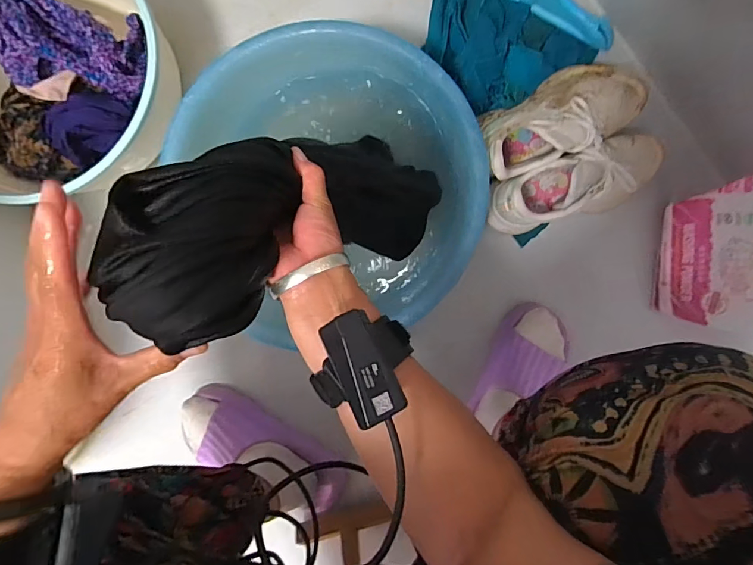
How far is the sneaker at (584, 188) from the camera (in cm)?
57.2
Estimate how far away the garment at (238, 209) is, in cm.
39.4
